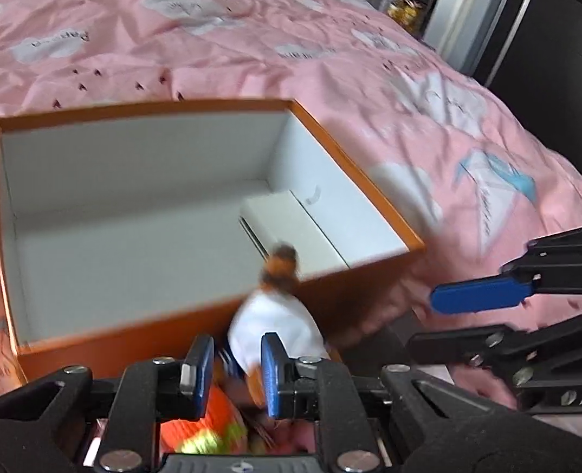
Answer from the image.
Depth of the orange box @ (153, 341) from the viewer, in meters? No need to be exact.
0.20 m
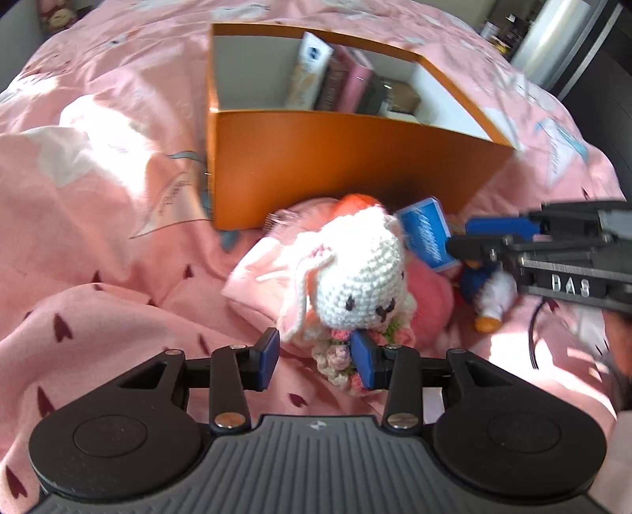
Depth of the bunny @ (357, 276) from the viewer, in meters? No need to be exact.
0.13 m
